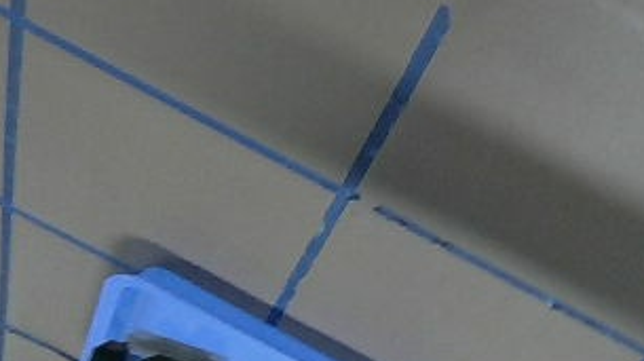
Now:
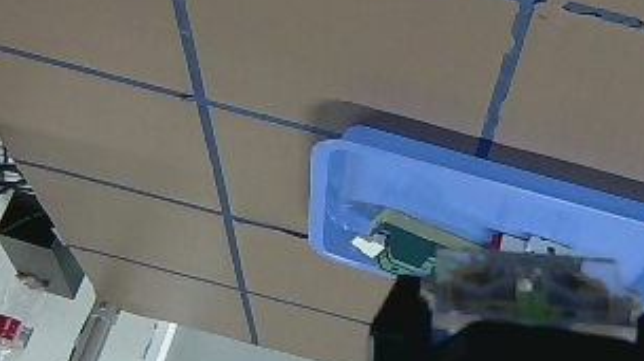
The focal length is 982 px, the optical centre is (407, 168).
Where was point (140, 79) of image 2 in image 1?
out of view
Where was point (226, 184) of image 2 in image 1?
[10, 292]
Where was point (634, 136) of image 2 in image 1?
[414, 338]
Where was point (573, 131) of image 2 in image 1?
[360, 321]
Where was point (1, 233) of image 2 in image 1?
out of view
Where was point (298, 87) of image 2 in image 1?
[109, 218]
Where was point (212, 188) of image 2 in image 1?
out of view
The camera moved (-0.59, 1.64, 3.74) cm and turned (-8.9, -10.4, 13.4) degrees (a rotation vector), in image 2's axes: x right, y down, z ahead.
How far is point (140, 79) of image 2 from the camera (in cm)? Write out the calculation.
Match in image 1: out of view, so can't triangulate
Depth by eye ≈ 81.2 cm
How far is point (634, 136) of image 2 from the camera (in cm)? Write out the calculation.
Match in image 1: (414, 338)
Lens distortion: small
With the camera's turn undone = (414, 338) rotated by (8.9, 10.4, -13.4) degrees = (614, 159)
Shift in y = 159 - 136 = 23 px
Pixels from centre = 159 - 168 = -9 px
Depth = (focal length · move down - pixels from centre · move ahead) / shift = (982 · 1.64 - (-9) · 3.74) / 23 = (1610.48 - (-33.66)) / 23 = 1644.14 / 23 = 71.5 cm
